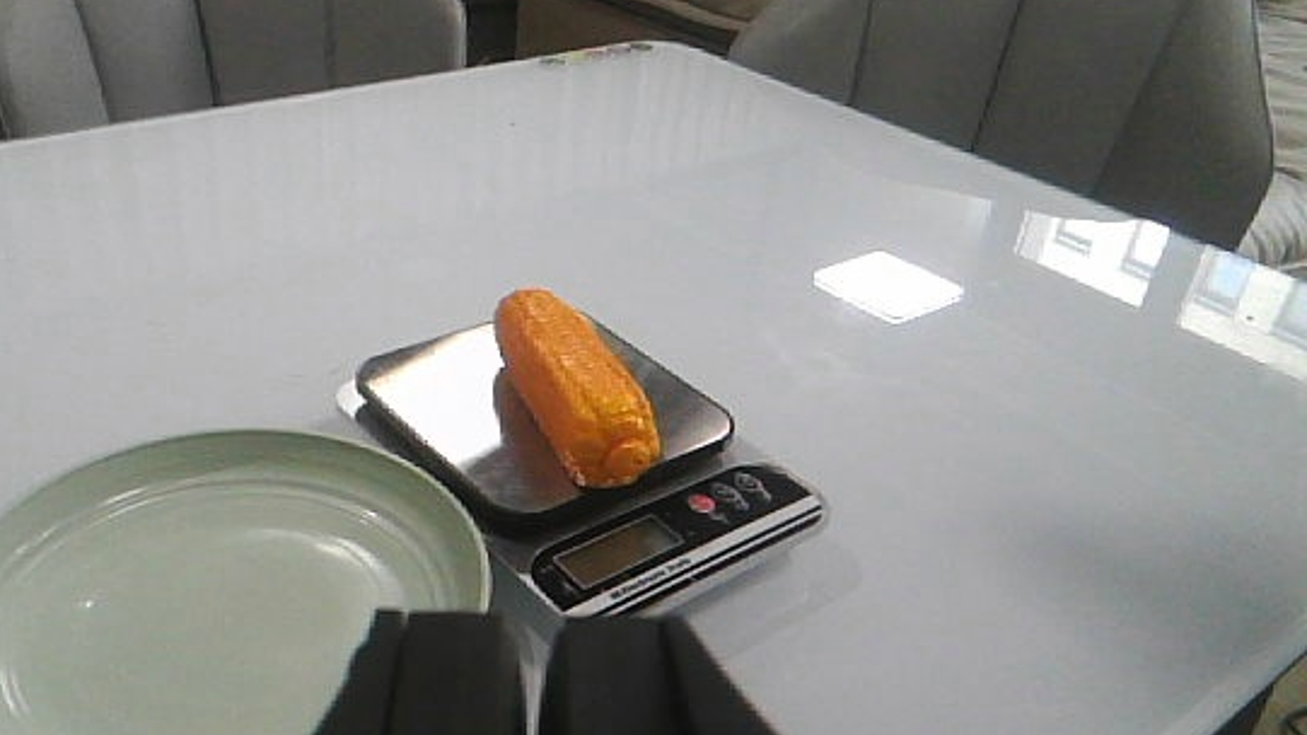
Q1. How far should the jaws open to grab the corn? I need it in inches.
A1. 1.7

